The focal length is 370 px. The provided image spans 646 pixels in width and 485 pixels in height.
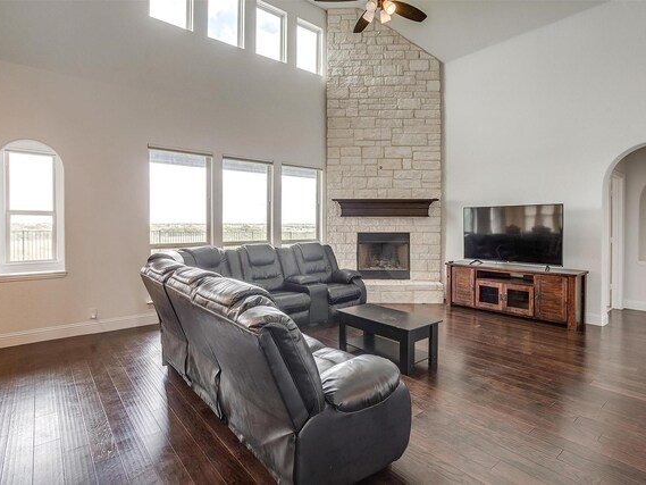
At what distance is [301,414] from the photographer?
1.69m

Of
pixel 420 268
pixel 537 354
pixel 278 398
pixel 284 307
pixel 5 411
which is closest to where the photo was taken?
pixel 278 398

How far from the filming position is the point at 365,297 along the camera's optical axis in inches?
211

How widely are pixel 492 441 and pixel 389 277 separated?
4.47m

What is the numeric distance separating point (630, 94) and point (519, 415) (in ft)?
14.3

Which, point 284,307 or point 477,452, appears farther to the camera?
point 284,307

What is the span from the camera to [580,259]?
4973 mm

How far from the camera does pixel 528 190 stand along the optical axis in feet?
18.1

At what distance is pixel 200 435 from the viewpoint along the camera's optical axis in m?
2.39

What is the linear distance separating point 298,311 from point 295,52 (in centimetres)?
448

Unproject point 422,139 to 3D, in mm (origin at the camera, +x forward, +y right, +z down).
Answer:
(6575, 1793, -1847)

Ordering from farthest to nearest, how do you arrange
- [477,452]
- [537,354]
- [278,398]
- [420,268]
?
[420,268] > [537,354] > [477,452] > [278,398]

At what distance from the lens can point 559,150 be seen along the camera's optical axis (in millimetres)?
5156

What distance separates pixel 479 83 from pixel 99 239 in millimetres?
6111

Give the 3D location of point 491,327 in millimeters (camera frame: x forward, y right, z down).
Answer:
(4730, 2181, 1102)

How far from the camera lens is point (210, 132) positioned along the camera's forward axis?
547 centimetres

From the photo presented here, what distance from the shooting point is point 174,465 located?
2105 millimetres

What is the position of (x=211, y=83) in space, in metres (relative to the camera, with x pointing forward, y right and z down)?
(5.45, -1.60, -2.30)

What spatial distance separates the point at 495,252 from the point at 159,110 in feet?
17.1

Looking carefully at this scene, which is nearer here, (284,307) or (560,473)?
(560,473)

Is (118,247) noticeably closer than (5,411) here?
No

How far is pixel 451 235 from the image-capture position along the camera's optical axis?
6.52 meters

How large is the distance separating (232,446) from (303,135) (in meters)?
5.25
